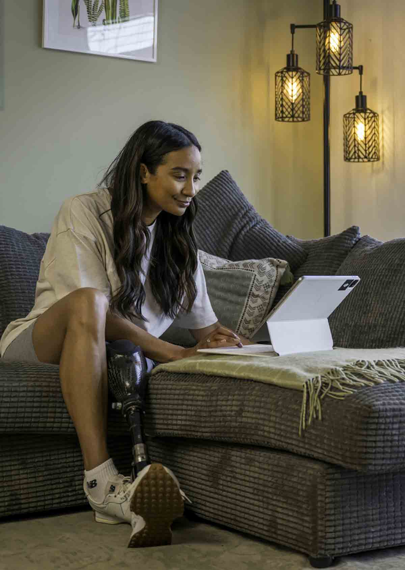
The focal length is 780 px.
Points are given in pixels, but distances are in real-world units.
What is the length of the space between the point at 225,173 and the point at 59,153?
0.86 metres

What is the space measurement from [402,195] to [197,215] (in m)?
1.18

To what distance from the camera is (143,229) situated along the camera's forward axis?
83.7 inches

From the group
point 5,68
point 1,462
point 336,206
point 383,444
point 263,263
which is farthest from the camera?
point 336,206

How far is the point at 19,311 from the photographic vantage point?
2299 millimetres

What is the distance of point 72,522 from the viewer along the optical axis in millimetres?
1832

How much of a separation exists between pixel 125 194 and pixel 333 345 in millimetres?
709

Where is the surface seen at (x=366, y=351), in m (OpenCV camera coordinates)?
(0.38, 0.16, 1.83)

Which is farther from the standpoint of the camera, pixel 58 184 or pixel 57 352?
pixel 58 184

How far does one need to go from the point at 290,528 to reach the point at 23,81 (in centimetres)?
233

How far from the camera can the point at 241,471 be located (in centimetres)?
168

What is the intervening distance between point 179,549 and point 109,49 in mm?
2428

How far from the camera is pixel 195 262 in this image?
2283 millimetres

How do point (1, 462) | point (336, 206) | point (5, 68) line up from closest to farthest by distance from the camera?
point (1, 462) → point (5, 68) → point (336, 206)

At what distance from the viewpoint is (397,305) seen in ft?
6.95

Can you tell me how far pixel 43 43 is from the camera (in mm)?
3256

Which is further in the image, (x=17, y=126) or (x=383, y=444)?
(x=17, y=126)

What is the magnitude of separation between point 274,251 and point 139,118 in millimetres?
1201

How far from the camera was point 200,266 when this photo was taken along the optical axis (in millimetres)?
2357

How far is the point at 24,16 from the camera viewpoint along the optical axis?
3.22 meters

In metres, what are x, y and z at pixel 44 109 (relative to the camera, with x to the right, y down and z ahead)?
(-0.66, -0.74, 3.30)

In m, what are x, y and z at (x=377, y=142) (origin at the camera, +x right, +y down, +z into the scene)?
(0.78, -0.64, 3.50)

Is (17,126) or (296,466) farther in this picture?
(17,126)
